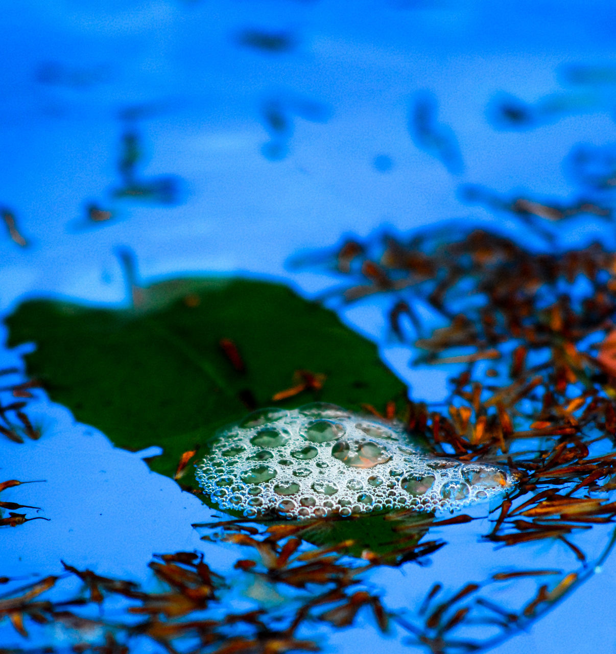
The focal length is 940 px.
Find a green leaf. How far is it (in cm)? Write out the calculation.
Location: (189, 360)
Endpoints: (9, 344), (378, 360)
Span in the image = sqrt((378 - 9)^2 + (360 - 344)^2) = 369 px
True span ≈ 6.7 cm
Distance from the camera = focal length * true span / span in the image = 940 * 6.7 / 369 = 17.1 cm
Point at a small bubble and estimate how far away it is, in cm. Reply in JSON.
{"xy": [359, 453], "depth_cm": 14.2}
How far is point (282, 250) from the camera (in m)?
0.21
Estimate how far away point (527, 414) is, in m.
0.15
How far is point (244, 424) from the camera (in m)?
0.15
